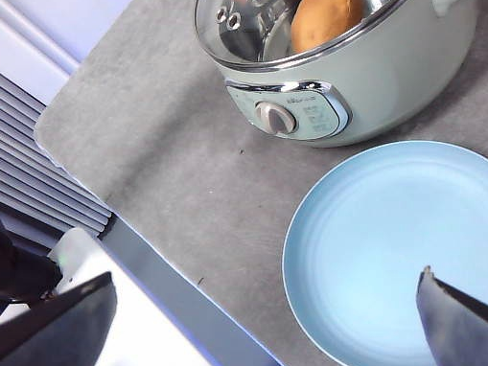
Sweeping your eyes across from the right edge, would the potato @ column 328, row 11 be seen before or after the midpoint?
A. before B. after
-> A
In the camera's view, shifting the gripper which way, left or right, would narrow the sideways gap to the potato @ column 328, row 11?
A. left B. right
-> B
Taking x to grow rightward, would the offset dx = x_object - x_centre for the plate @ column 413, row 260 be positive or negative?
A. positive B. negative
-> A
